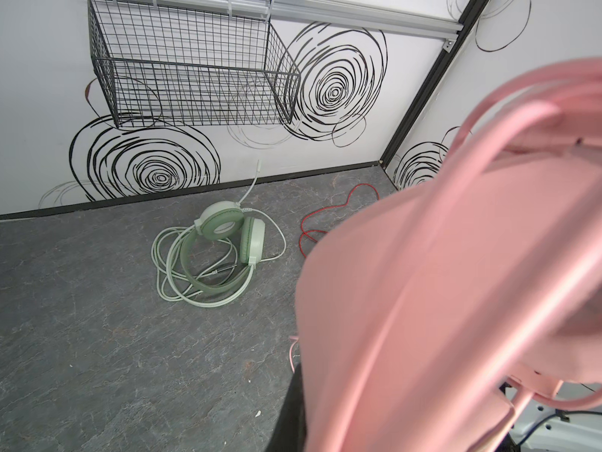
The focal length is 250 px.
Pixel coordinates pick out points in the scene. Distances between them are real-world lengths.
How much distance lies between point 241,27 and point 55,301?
1.945 feet

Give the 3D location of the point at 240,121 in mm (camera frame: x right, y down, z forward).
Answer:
(-148, -241, 638)

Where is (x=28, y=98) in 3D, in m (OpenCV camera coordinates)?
(-0.471, -0.206, 0.468)

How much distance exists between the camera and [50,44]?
0.42 metres

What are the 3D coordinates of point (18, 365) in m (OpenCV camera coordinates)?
(-0.472, 0.217, 0.446)

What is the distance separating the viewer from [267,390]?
491mm

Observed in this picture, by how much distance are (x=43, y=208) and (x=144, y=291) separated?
1.065 ft

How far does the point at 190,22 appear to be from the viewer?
43.9cm

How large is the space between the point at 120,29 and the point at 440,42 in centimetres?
73.1

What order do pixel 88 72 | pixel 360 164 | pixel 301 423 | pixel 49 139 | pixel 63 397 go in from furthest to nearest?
pixel 360 164
pixel 49 139
pixel 88 72
pixel 63 397
pixel 301 423

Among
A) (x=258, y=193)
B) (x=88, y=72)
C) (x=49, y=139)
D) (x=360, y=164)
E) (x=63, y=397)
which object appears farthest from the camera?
(x=360, y=164)

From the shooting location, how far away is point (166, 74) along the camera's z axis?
0.50 meters

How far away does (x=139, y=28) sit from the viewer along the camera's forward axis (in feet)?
1.39

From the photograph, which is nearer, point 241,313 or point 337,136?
point 241,313

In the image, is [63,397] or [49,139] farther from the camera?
[49,139]

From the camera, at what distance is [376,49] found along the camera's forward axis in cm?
62.0

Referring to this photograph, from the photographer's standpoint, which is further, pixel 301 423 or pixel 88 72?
pixel 88 72

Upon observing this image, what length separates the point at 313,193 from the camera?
0.79 m

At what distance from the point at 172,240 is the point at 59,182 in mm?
265

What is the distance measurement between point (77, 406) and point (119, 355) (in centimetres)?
8.1

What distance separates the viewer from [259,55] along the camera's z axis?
52.1cm

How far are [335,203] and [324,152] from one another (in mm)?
172

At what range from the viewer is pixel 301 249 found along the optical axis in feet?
2.21
